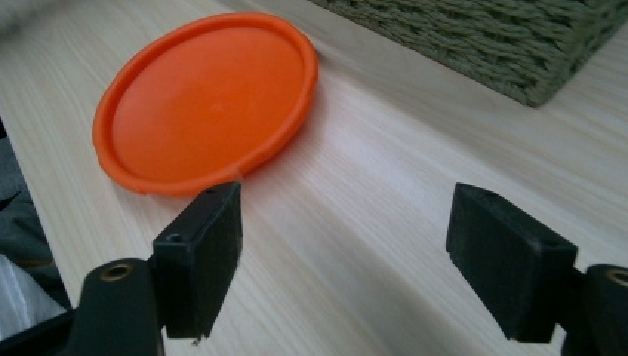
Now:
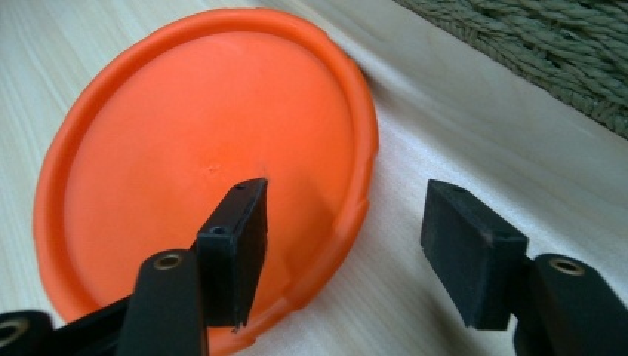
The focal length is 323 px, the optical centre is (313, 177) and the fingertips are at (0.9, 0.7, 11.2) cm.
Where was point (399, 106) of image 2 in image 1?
[337, 67]
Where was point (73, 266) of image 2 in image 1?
[119, 159]
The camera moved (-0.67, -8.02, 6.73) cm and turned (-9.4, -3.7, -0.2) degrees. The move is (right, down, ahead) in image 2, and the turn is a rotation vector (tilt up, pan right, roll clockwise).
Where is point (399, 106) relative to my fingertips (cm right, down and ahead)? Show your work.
Same point in image 1: (337, 67)
Lens distortion: small
With the camera's turn undone = (337, 67) rotated by (9.4, 3.7, 0.2) degrees = (361, 3)
Parallax in y = 3 − 106 = -103 px
Pixels from centre = 3 − 177 = -174 px
Depth = (focal length × move down − pixels from centre × move ahead) ÷ parallax = (323 × (-8.02) − (-174) × 6.73) ÷ (-103) = (-2590.46 − (-1171.02)) ÷ (-103) = -1419.44 ÷ (-103) = 13.8 cm
Right of the camera = (x − centre x) × depth ÷ focal length = (399 − 313) × 13.8 ÷ 323 = 3.7 cm
Down from the camera = (y − centre y) × depth ÷ focal length = (106 − 177) × 13.8 ÷ 323 = -3.0 cm
Offset = (right, down, depth) − fingertips = (3.7, -3.0, 13.8) − (0.9, 0.7, 11.2) = (2.8, -3.7, 2.6) cm
Between the fingers? no
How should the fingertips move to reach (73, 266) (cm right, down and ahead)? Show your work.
Same point in image 1: (119, 159)
Lens distortion: small
With the camera's turn undone = (119, 159) rotated by (9.4, 3.7, 0.2) degrees = (143, 106)
Parallax in y = 106 − 266 = -160 px
Pixels from centre = 106 − 177 = -71 px
Depth = (focal length × move down − pixels from centre × move ahead) ÷ parallax = (323 × (-8.02) − (-71) × 6.73) ÷ (-160) = (-2590.46 − (-477.83)) ÷ (-160) = -2112.63 ÷ (-160) = 13.2 cm
Right of the camera = (x − centre x) × depth ÷ focal length = (73 − 313) × 13.2 ÷ 323 = -9.8 cm
Down from the camera = (y − centre y) × depth ÷ focal length = (266 − 177) × 13.2 ÷ 323 = 3.6 cm
Offset = (right, down, depth) − fingertips = (-9.8, 3.6, 13.2) − (0.9, 0.7, 11.2) = (-10.7, 2.9, 2.0) cm
Between the fingers? no
